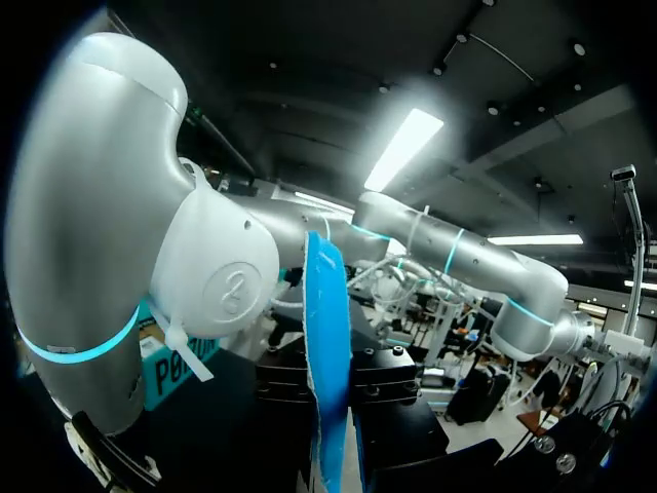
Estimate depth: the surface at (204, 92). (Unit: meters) I'd say 2.198 meters.
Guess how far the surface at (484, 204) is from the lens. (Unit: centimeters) Looks like 293.5 centimeters.
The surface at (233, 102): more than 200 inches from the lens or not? nope
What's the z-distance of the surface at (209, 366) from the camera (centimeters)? Approximately 53.0 centimeters.
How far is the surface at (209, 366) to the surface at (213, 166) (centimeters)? Straight line: 466.5 centimeters.
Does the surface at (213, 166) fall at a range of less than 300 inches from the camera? yep
